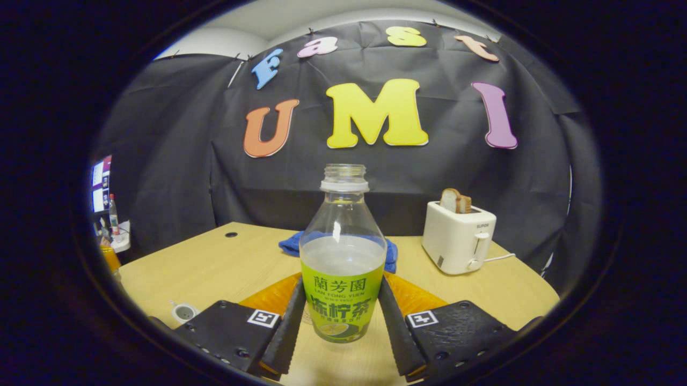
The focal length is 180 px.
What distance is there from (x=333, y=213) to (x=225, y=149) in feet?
3.344

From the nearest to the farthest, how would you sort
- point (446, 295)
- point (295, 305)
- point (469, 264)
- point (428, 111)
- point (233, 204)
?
1. point (295, 305)
2. point (446, 295)
3. point (469, 264)
4. point (428, 111)
5. point (233, 204)

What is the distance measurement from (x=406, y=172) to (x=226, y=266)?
64.3 centimetres

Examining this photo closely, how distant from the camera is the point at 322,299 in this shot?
0.324 ft

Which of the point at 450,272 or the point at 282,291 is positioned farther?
the point at 450,272

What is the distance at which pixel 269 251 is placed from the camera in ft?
1.593

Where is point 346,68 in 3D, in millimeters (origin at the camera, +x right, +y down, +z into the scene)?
(1, -636, 547)

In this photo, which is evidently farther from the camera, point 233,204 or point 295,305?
point 233,204

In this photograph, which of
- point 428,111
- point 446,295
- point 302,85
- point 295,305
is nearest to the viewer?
point 295,305

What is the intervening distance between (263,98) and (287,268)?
0.910 metres

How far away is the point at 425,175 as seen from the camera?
51.4cm

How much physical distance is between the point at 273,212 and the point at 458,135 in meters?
0.808

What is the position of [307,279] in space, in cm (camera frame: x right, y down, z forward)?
(-2.7, 6.4, 10.4)

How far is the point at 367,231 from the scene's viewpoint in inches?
4.19

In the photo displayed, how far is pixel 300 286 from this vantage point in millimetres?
110

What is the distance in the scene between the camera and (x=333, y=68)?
0.566 metres

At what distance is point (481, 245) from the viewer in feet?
0.924

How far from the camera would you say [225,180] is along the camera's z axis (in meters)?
0.809

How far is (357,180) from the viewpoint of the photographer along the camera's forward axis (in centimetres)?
10.9

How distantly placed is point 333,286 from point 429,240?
1.452 ft

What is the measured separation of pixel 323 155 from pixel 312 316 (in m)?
0.593

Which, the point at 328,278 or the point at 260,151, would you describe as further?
the point at 260,151

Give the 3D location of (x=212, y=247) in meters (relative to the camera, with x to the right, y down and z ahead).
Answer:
(-0.487, 0.208, 0.456)
